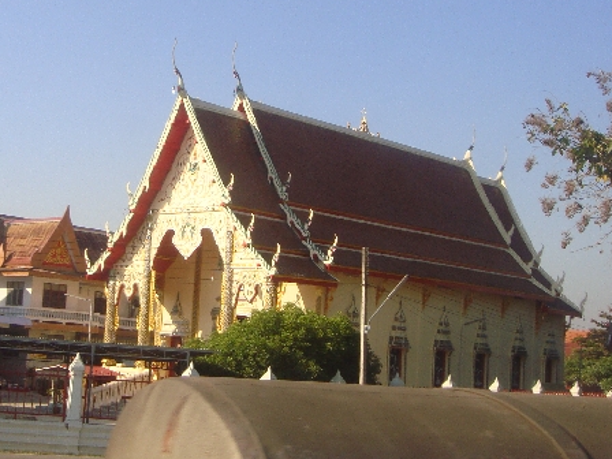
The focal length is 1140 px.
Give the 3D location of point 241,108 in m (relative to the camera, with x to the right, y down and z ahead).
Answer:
(-1.80, -3.35, 31.51)

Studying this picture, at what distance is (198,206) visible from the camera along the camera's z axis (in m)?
30.1

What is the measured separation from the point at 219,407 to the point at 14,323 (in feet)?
125

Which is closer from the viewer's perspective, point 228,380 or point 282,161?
point 228,380

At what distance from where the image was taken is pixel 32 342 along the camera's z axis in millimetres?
22831

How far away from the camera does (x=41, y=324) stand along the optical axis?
41263 millimetres

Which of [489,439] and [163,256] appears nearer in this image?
[489,439]

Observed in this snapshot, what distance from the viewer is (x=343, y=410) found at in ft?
13.6

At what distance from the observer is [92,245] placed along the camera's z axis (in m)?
46.3

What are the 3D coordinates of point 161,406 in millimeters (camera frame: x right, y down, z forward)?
(-548, 674, 4328)

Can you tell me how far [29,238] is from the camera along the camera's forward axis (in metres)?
43.8

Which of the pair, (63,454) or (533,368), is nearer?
(63,454)

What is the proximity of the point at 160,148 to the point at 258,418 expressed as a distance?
1072 inches

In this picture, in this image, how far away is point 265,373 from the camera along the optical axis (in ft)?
75.3

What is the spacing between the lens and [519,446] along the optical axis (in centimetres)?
441

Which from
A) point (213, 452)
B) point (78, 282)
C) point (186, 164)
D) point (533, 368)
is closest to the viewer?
point (213, 452)

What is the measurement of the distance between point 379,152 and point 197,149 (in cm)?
717

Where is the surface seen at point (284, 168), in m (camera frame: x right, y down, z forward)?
(-0.57, -1.64, 30.75)

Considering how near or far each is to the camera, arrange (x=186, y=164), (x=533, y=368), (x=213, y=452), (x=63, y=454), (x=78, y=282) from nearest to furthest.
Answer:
1. (x=213, y=452)
2. (x=63, y=454)
3. (x=186, y=164)
4. (x=533, y=368)
5. (x=78, y=282)

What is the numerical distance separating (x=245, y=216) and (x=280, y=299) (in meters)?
2.31

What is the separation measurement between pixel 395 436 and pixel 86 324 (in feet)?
127

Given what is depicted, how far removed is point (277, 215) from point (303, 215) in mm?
868

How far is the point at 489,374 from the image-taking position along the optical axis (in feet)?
116
